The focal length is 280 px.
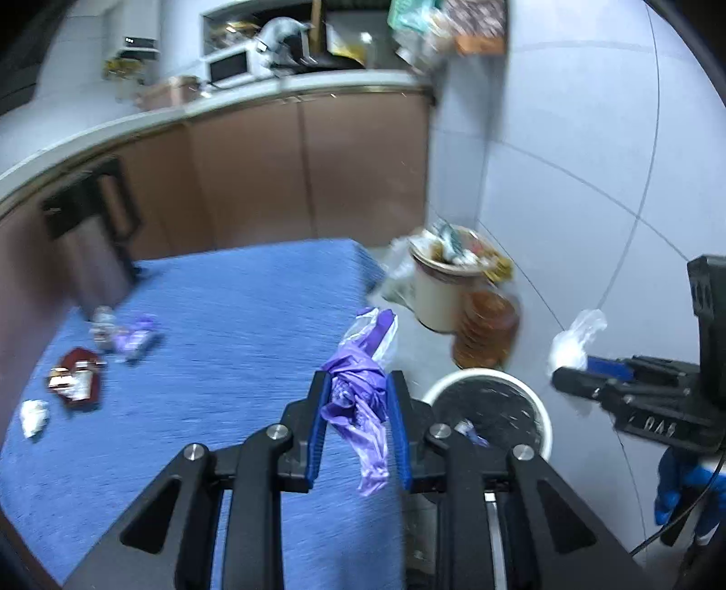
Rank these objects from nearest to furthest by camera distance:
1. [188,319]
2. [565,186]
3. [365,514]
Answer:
[365,514], [188,319], [565,186]

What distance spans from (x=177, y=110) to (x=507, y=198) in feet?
3.73

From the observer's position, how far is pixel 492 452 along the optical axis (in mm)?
69

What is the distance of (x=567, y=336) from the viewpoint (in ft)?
0.56

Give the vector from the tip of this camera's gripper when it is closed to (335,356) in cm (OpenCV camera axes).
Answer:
(-1.1, -0.9, 0.4)

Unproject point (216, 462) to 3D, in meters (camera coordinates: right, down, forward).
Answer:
(-0.043, 0.047, 0.066)

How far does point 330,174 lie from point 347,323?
2.704 feet

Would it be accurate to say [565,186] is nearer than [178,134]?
Yes

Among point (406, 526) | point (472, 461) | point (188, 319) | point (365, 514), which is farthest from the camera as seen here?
point (406, 526)

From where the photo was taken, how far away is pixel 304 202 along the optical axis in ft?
3.33

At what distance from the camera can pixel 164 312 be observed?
1.088 feet

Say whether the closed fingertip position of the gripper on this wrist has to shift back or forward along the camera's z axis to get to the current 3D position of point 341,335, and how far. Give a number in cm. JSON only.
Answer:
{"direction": "forward", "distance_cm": 15.6}

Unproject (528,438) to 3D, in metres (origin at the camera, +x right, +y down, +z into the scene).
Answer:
(0.315, 0.247, 0.403)

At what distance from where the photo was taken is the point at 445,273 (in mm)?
729

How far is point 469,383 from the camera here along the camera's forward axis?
18.97 inches

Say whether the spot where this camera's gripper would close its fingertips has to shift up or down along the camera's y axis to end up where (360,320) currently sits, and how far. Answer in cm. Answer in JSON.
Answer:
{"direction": "up", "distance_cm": 2.6}

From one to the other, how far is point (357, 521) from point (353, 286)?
0.869ft

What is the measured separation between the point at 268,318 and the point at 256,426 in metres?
0.14

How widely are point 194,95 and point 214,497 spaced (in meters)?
1.57

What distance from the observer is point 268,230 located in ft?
3.55

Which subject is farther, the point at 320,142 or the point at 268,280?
the point at 320,142

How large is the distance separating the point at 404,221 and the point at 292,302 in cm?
87.1

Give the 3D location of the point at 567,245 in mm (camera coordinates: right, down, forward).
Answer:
(435, -124, 453)

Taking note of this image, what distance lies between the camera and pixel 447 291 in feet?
2.52

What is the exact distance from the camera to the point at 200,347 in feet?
0.92

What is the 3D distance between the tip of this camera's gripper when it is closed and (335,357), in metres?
0.01
